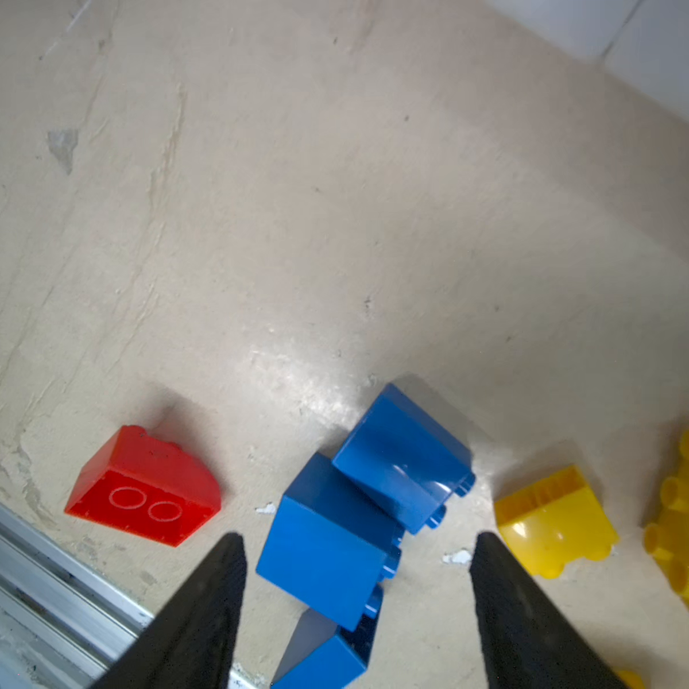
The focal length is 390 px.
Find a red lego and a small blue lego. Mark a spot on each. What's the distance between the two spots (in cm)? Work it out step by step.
Red lego: pixel (145, 489), depth ≈ 15.3 cm
Small blue lego: pixel (402, 455), depth ≈ 13.4 cm
Gap across the image ≈ 10.1 cm
Depth gap = 15.3 - 13.4 = 1.9 cm
Total distance = √(gap across the image² + depth gap²) = √(10.1² + 1.9²) = 10.3 cm
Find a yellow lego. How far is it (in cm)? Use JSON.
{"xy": [551, 520], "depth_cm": 12.5}
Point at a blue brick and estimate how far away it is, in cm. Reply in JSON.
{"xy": [325, 658], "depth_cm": 13.5}
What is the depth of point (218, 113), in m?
0.148
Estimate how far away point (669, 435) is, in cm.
12.7
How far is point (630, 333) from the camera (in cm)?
12.6
